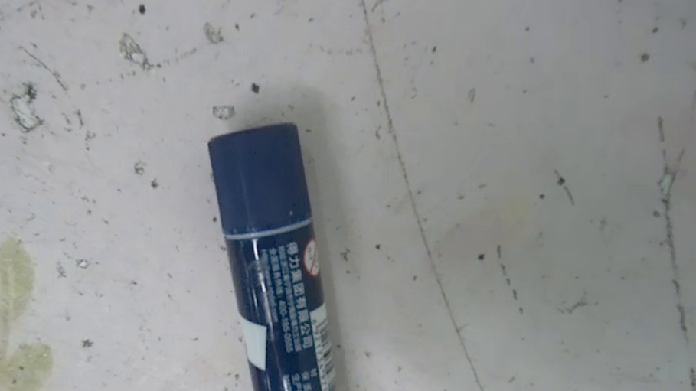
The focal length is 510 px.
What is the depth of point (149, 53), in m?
0.153
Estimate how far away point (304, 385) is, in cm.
14.3
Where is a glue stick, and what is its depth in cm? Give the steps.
Location: (276, 306)
Edges: (240, 318), (324, 302)
Span in the image = sqrt((324 - 240)**2 + (318 - 302)**2) = 86 px
Actual span ~ 2.4 cm
Distance from the camera = focal length * actual span / span in the image = 510 * 2.4 / 86 = 14.2 cm
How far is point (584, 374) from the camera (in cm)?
16.1
